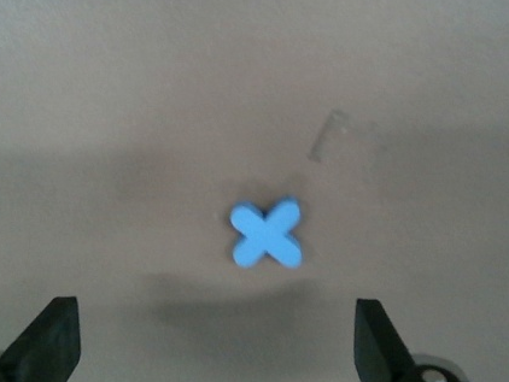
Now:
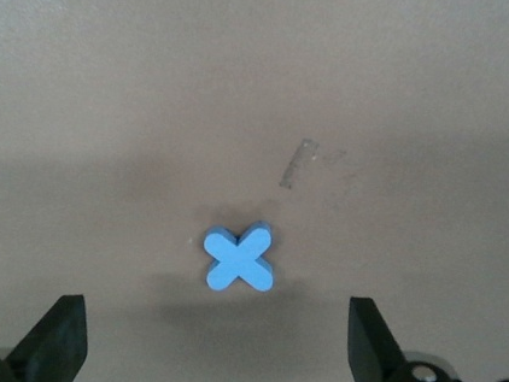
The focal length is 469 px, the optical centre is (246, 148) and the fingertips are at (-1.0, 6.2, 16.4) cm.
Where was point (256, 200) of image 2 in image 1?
[284, 174]
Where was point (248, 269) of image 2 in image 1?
[276, 245]
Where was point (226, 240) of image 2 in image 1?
[253, 215]
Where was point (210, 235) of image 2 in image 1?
[237, 210]
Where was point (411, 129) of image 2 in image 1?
[444, 100]
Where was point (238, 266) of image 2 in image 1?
[266, 242]
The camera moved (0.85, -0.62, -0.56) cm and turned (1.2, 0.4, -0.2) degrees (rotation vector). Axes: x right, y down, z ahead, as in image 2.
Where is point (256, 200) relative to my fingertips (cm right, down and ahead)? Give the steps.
Same point in image 1: (284, 174)
Lens distortion: small
With the camera's turn undone = (284, 174) rotated by (-1.2, -0.4, 0.2) degrees = (281, 184)
Disparity in x = 281 - 256 = 25 px
Pixels from centre = 281 - 246 = 35 px
Depth = (focal length · move right - pixels from centre · move ahead) / disparity = (469 · 0.85 - 35 · (-0.56)) / 25 = (398.65 - (-19.6)) / 25 = 418.25 / 25 = 16.7 cm
Right of the camera = (x - centre x) · depth / focal length = (256 - 246) · 16.7 / 469 = 0.4 cm
Down from the camera = (y - centre y) · depth / focal length = (200 - 148) · 16.7 / 469 = 1.9 cm
From the fingertips = (right, down, depth) - fingertips = (0.4, 1.9, 16.7) - (-1.0, 6.2, 16.4) = (1.4, -4.3, 0.3) cm
Would closing now pinch that exact spot? no
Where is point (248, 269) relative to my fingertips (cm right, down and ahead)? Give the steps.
Same point in image 1: (276, 245)
Lens distortion: small
With the camera's turn undone = (276, 245) rotated by (-1.2, -0.4, 0.2) degrees = (272, 255)
Disparity in x = 272 - 248 = 24 px
Pixels from centre = 272 - 246 = 26 px
Depth = (focal length · move right - pixels from centre · move ahead) / disparity = (469 · 0.85 - 26 · (-0.56)) / 24 = (398.65 - (-14.56)) / 24 = 413.21 / 24 = 17.2 cm
Right of the camera = (x - centre x) · depth / focal length = (248 - 246) · 17.2 / 469 = 0.1 cm
Down from the camera = (y - centre y) · depth / focal length = (269 - 148) · 17.2 / 469 = 4.4 cm
From the fingertips = (right, down, depth) - fingertips = (0.1, 4.4, 17.2) - (-1.0, 6.2, 16.4) = (1.1, -1.8, 0.8) cm
Would closing now pinch that exact spot? maybe
